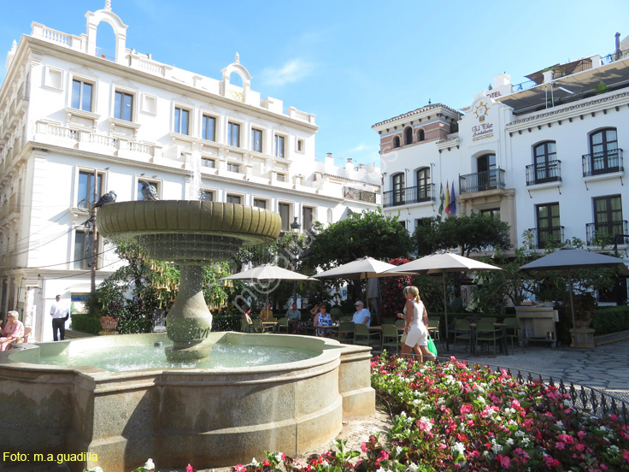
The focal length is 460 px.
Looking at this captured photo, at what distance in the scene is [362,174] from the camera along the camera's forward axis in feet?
159

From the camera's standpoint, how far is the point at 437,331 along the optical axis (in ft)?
37.4

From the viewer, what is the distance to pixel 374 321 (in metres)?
14.9

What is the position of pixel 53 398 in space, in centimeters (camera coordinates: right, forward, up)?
(-237, 416, -148)

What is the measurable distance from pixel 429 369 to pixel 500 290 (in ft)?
28.6

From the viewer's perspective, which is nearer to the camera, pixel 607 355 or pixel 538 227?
pixel 607 355

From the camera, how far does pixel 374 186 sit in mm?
46332

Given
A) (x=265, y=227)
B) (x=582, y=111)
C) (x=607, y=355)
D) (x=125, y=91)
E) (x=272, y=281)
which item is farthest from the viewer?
(x=125, y=91)

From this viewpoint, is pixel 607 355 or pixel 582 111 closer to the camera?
pixel 607 355

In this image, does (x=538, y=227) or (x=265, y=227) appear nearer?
(x=265, y=227)

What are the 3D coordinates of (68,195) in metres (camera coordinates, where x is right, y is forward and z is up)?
(-12.95, 24.13, 2.14)

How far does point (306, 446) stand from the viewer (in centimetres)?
434

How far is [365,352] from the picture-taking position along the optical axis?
5.63 meters

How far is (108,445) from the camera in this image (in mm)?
3751

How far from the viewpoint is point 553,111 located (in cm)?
2426

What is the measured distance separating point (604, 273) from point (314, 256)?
11.3 m

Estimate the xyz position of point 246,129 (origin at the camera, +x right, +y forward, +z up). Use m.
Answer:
(-5.05, 34.04, 7.92)

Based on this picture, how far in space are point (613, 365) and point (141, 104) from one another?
1108 inches

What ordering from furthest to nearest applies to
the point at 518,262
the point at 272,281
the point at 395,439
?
the point at 272,281, the point at 518,262, the point at 395,439

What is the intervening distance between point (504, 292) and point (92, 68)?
84.2 feet

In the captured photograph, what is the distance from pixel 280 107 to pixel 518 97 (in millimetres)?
17697

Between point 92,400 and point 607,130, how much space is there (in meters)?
25.7

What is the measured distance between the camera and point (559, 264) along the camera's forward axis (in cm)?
1163
